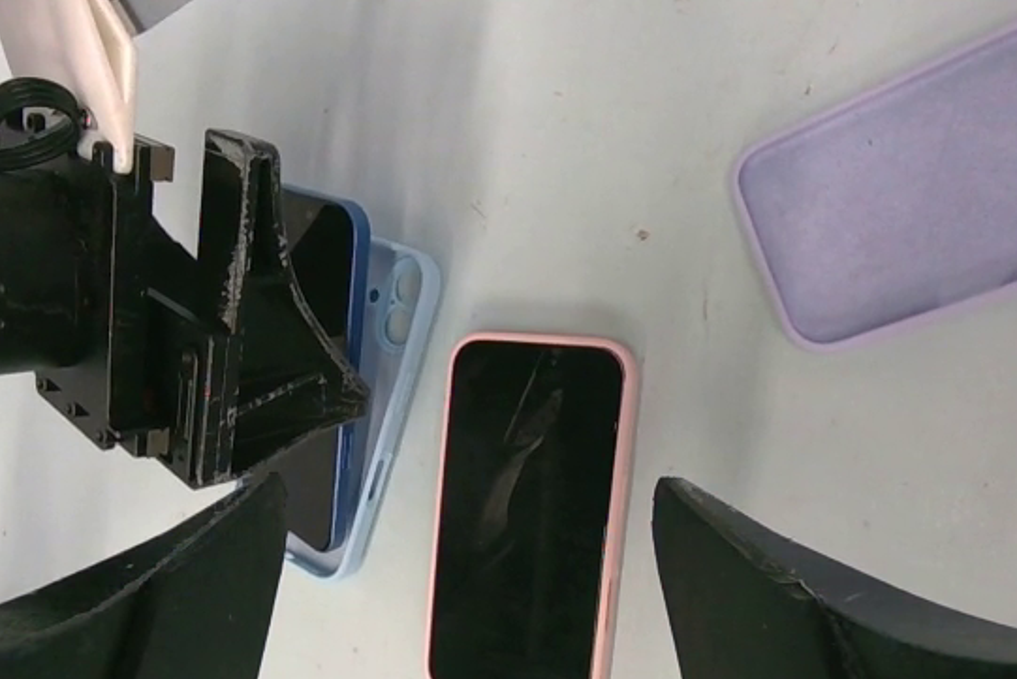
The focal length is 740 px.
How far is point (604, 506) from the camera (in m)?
0.270
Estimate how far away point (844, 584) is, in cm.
9.2
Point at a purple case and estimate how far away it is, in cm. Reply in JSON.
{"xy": [927, 183], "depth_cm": 23.0}
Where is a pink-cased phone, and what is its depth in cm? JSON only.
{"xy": [532, 523], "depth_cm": 28.2}
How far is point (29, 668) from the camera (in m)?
0.065
